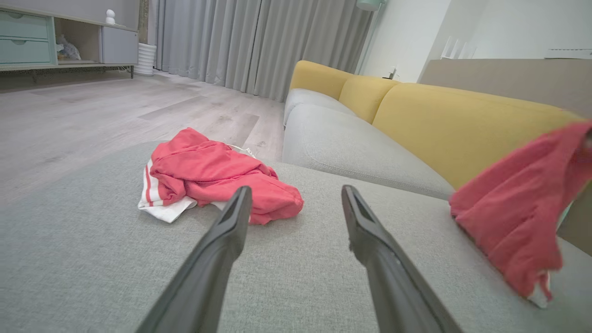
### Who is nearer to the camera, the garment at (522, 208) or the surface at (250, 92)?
The garment at (522, 208), it seems.

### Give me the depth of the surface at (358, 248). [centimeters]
Around 8.4cm.

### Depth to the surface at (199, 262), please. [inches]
It's about 2.7in away.

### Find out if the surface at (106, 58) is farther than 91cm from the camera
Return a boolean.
true

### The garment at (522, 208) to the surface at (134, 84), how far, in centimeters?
295.6cm

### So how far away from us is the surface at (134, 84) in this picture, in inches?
Around 89.0in.

